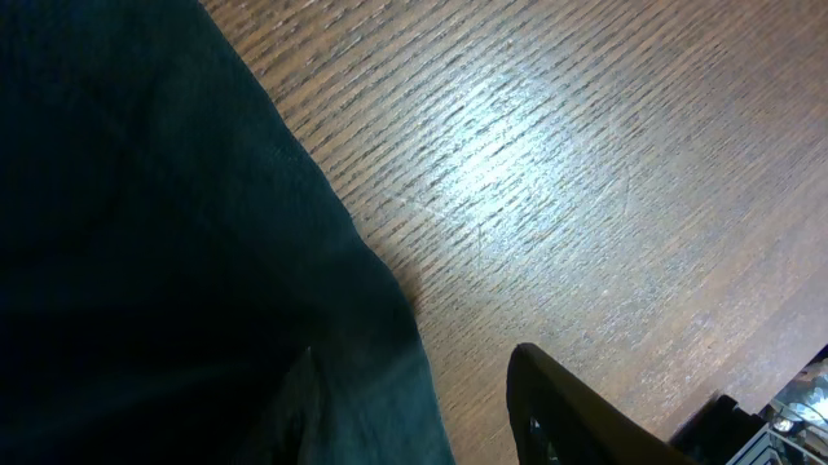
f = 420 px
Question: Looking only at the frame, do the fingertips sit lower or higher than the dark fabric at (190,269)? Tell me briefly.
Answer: The fingertips are lower in the frame.

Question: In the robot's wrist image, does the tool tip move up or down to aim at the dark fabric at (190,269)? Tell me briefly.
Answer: I'd say up.

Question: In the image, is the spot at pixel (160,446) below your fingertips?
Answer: Yes.

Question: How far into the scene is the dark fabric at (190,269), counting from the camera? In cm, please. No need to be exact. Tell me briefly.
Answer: Approximately 8 cm.

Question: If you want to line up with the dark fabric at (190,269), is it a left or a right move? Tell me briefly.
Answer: That's left.

